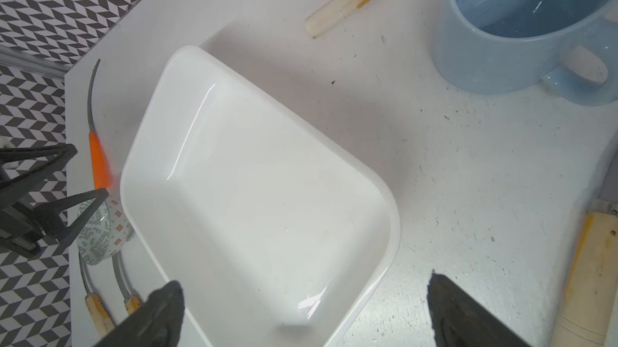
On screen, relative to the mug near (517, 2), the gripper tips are lower.
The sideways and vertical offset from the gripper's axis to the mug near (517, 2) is 18.9 centimeters to the right and 10.2 centimeters up.
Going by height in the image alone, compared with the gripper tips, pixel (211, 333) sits lower.
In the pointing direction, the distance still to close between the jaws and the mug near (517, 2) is 17.4 centimeters.
